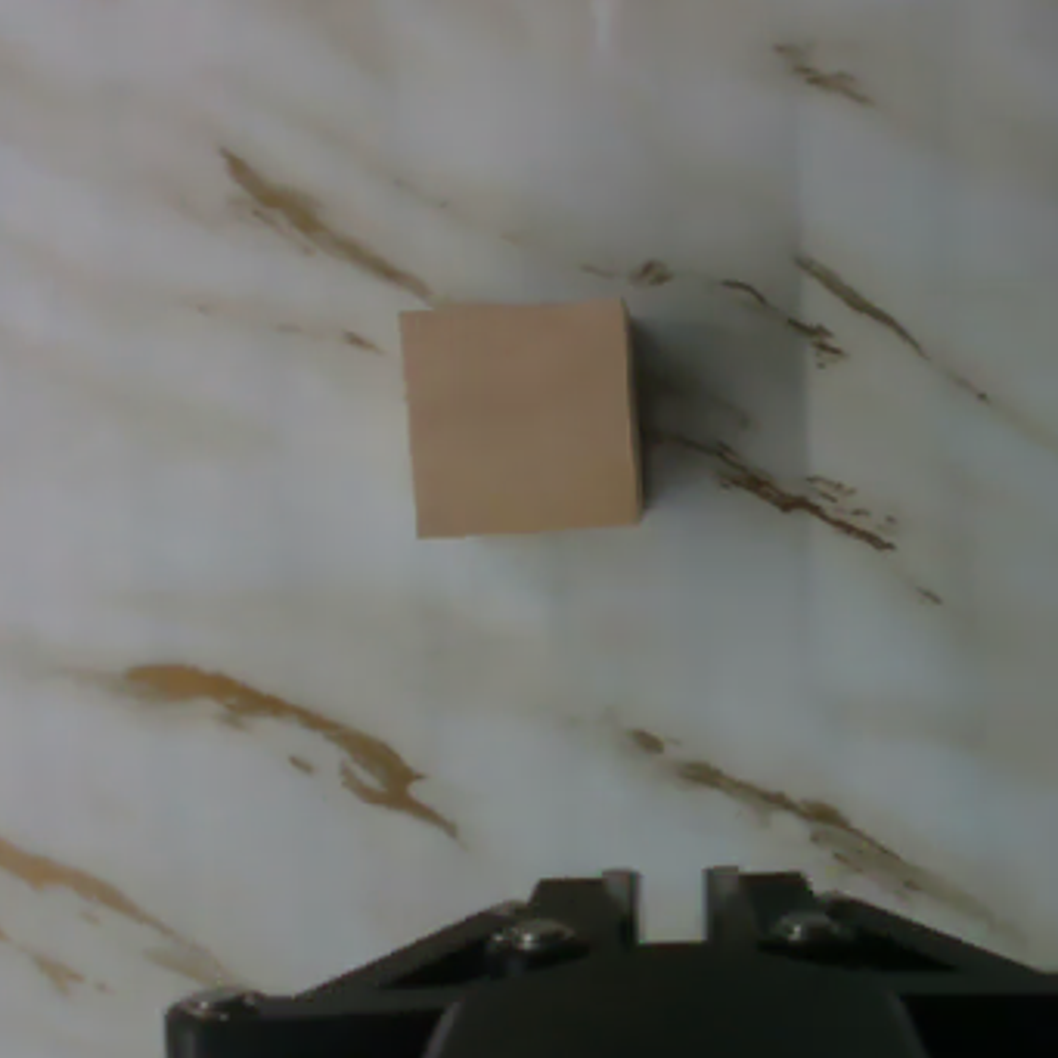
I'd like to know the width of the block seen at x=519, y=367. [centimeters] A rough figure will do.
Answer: 6 cm
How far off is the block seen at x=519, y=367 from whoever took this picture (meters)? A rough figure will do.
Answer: 0.35 m
